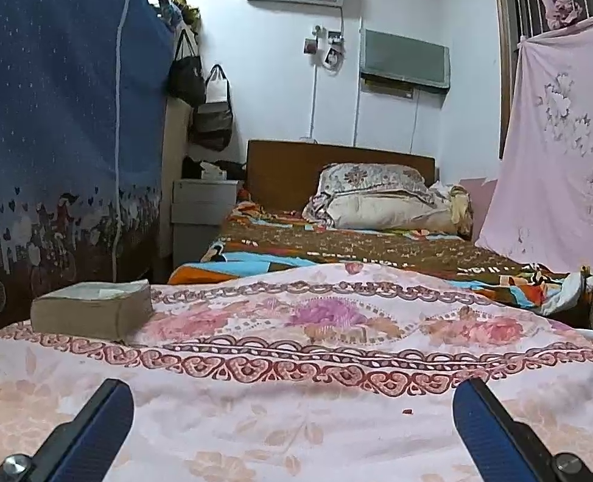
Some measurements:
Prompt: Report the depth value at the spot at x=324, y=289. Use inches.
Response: 15.7 inches

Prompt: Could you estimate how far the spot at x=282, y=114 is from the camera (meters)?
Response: 2.699 meters

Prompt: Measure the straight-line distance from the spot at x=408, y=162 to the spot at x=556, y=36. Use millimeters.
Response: 1523 millimeters

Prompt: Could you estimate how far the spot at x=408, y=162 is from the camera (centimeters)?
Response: 271.5 centimeters

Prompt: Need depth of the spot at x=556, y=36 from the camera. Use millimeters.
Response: 1336 millimeters

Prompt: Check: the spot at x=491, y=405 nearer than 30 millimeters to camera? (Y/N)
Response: N

